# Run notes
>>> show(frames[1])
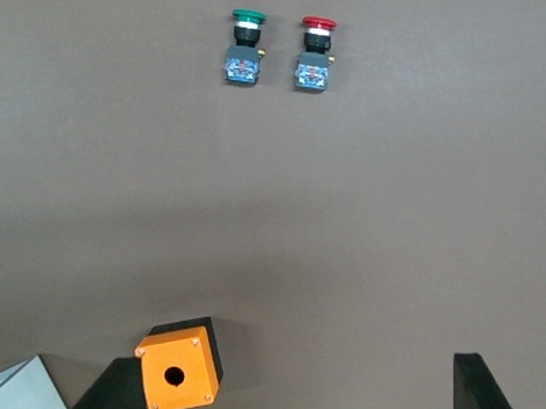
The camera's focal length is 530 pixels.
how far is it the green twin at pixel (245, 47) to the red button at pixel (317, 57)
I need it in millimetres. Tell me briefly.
Around 78 mm, point to point.
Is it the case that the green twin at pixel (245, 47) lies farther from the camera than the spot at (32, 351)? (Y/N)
N
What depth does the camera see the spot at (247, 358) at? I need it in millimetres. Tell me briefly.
Around 660 mm.
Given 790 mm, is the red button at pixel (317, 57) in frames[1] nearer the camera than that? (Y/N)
Y
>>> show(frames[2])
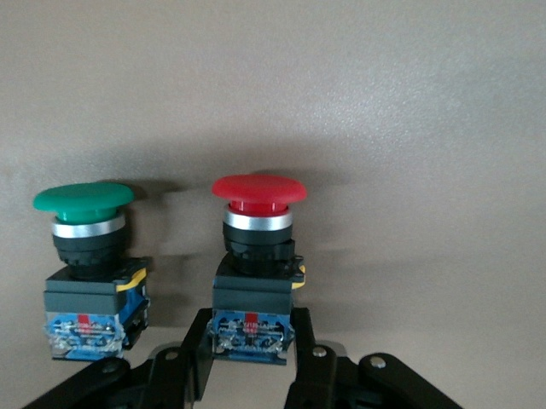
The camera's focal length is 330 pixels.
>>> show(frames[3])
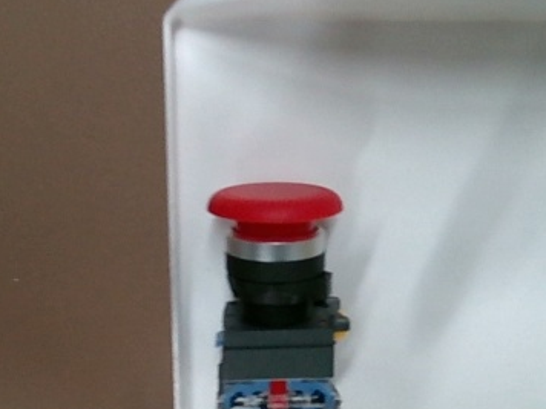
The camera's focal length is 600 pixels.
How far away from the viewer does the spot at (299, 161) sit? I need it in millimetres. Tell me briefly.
The camera is 209 mm from the spot at (299, 161).
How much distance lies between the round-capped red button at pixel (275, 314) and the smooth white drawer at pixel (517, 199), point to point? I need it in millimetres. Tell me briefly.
They're about 101 mm apart.
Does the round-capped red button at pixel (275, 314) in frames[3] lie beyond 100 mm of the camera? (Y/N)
Y
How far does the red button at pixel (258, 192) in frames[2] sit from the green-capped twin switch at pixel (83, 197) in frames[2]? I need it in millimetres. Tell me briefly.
Just about 75 mm.
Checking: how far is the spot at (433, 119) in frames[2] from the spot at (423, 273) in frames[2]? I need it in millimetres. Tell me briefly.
Somewhere around 75 mm.
